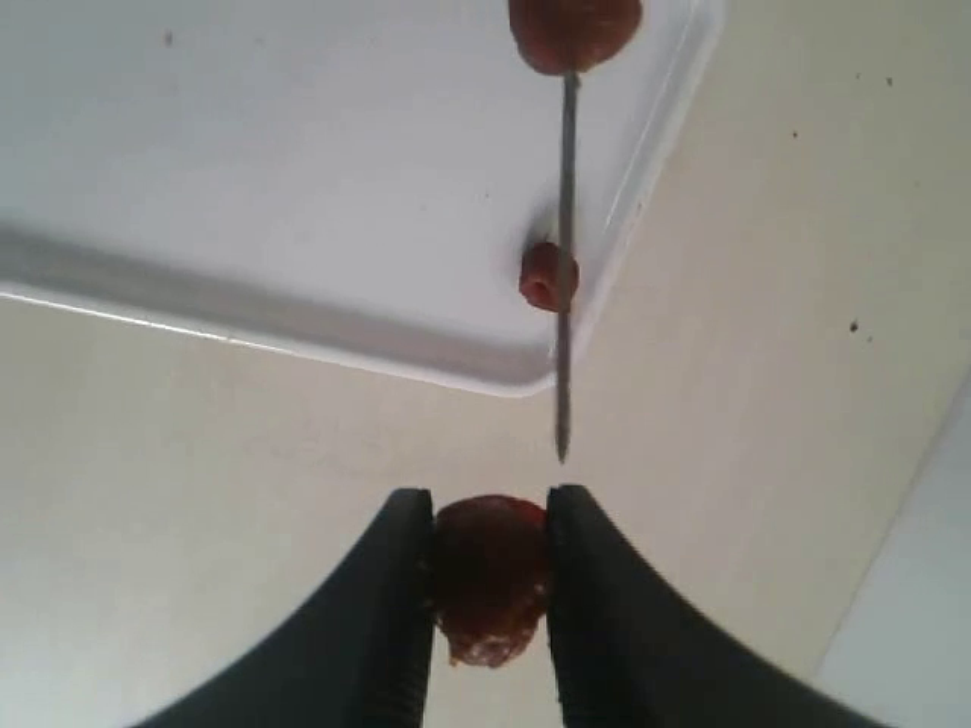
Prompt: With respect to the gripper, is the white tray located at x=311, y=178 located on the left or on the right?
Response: left

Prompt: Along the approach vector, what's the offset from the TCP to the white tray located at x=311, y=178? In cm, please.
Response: approximately 16.7 cm

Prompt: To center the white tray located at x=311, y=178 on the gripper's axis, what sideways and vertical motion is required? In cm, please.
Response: 6.0 cm to the left and 3.3 cm up

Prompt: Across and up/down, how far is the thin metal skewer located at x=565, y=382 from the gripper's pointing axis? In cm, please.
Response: 3.8 cm to the right and 6.7 cm down

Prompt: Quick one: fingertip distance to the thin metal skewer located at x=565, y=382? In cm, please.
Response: approximately 22.5 cm

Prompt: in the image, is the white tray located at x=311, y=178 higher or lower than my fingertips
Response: higher

